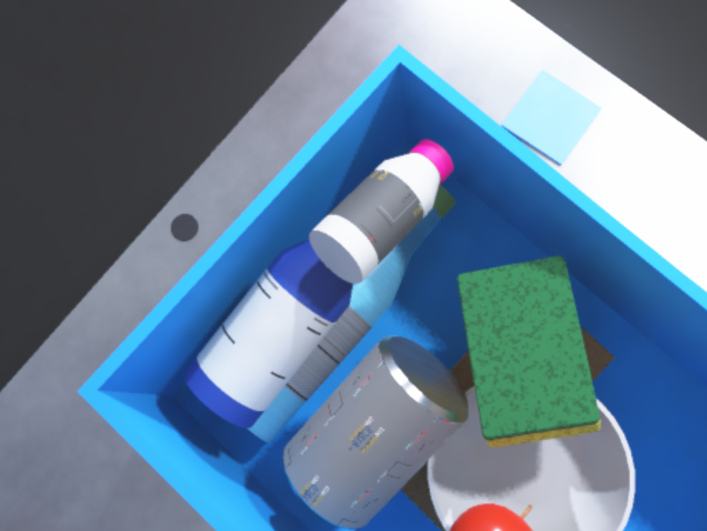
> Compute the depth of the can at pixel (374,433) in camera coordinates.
In this image, the depth of the can at pixel (374,433) is roughly 0.558 metres.
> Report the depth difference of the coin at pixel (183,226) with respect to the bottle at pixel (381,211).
With the bottle at pixel (381,211) set to zero depth, the coin at pixel (183,226) sits at 0.188 metres.
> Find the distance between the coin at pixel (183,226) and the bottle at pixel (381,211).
Taking depth into account, the coin at pixel (183,226) and the bottle at pixel (381,211) are 0.245 metres apart.
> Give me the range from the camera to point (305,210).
Point (305,210) lies at roughly 0.653 metres from the camera.
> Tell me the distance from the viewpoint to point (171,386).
Point (171,386) lies at roughly 0.705 metres from the camera.
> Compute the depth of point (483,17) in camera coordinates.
Point (483,17) lies at roughly 0.761 metres from the camera.
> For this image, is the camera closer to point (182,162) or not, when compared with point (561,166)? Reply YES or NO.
NO
